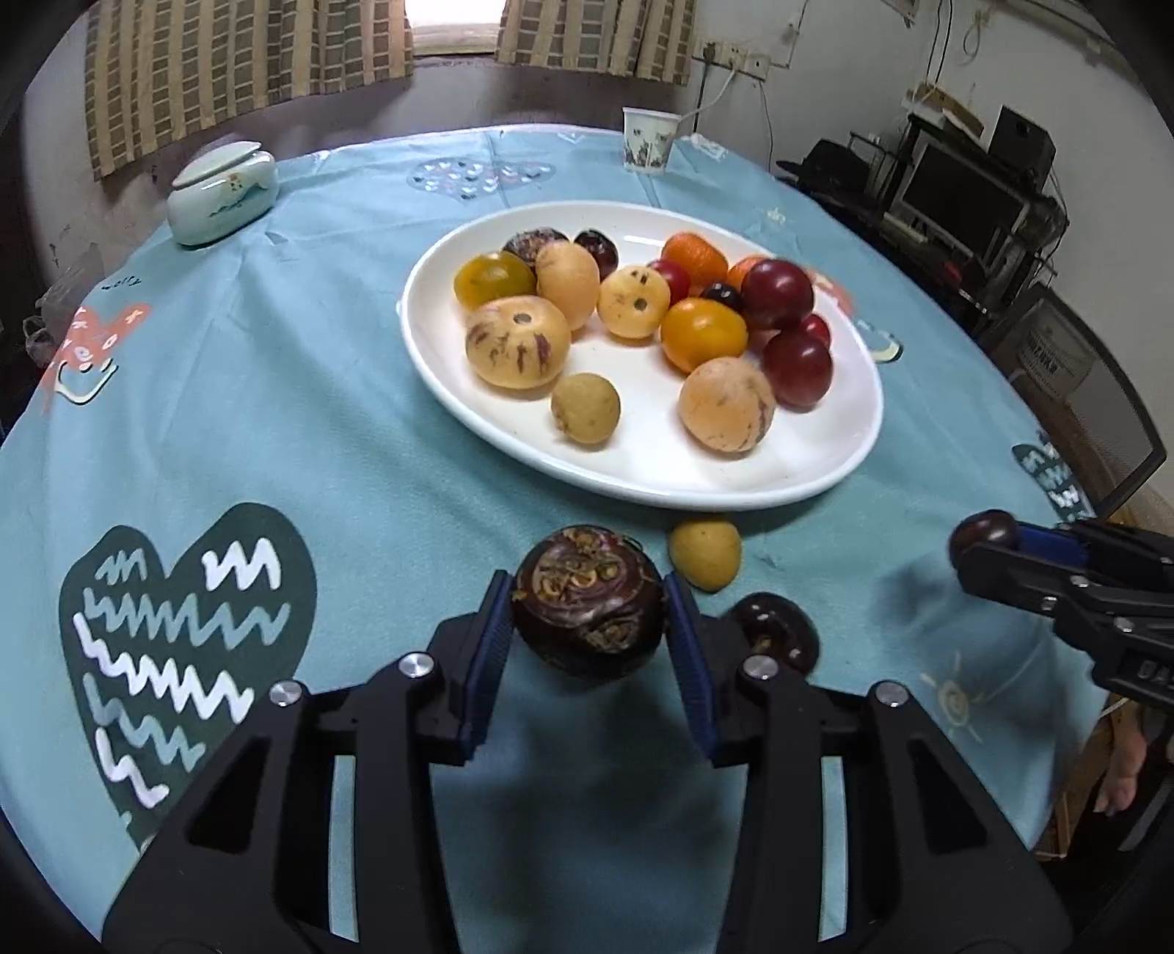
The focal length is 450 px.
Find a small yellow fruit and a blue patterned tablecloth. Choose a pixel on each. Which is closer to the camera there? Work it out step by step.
Small yellow fruit: at (704, 553), depth ~ 14.8 cm
Blue patterned tablecloth: at (293, 410), depth ~ 18.1 cm
Depths: 14.8 < 18.1
Answer: small yellow fruit
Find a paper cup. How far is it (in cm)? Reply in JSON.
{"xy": [647, 140], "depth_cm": 43.2}
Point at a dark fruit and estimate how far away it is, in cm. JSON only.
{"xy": [779, 631], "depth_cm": 12.5}
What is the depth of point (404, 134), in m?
0.808
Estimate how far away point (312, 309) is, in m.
0.229
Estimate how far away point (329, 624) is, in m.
0.128
